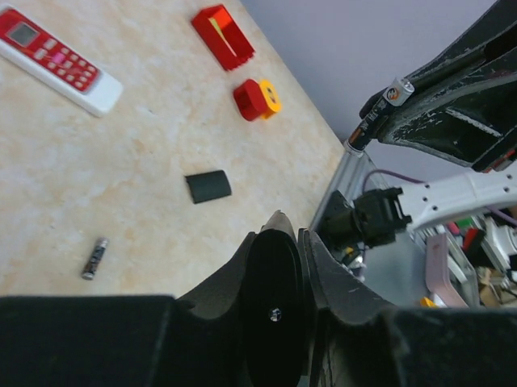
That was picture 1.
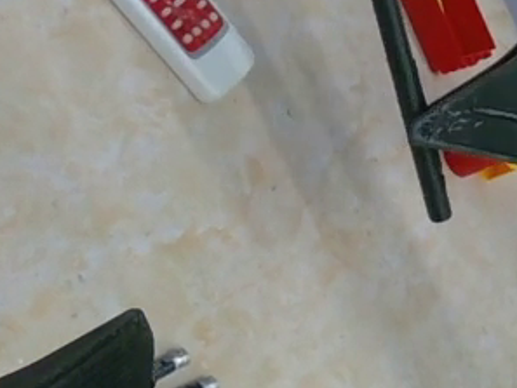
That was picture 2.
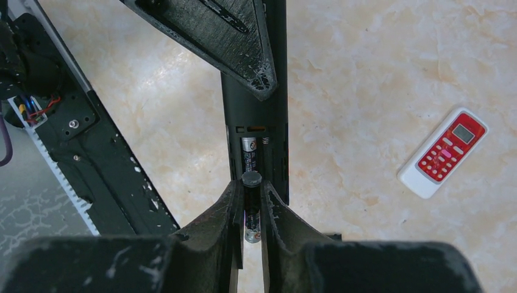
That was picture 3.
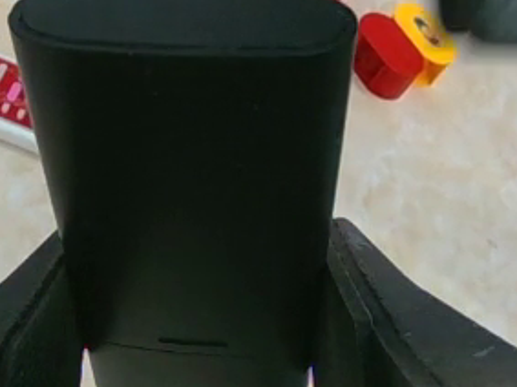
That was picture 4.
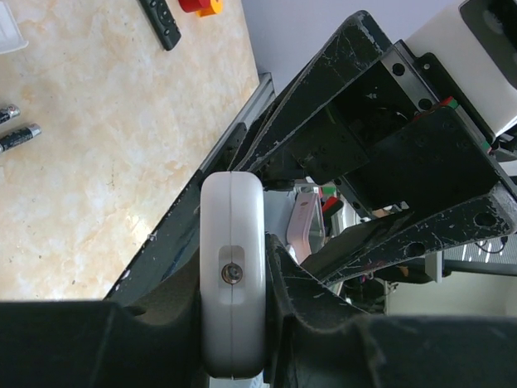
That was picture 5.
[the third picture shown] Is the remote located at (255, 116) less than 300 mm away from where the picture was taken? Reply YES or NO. YES
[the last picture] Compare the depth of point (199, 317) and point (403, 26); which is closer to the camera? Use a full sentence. Measured from the camera, the closer of point (199, 317) and point (403, 26) is point (199, 317).
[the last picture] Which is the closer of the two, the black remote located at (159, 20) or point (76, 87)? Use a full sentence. Of the black remote located at (159, 20) and point (76, 87), the lower depth value goes to point (76, 87).
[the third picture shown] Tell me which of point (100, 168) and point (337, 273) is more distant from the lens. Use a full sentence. Comparing point (337, 273) and point (100, 168), the more distant object is point (100, 168).
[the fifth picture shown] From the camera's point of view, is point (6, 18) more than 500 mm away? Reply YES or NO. NO
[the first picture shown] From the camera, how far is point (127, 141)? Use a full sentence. The camera sees point (127, 141) at a depth of 426 mm.
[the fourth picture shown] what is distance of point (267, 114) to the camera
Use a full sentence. The range from the camera to point (267, 114) is 89 mm.
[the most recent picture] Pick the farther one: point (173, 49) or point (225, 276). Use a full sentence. Measured from the camera, the farther of point (173, 49) and point (225, 276) is point (173, 49).
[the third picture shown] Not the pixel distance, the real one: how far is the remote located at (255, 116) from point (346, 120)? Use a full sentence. The distance separating the remote located at (255, 116) and point (346, 120) is roughly 272 mm.
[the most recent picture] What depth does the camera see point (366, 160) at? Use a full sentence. The image puts point (366, 160) at a depth of 193 mm.
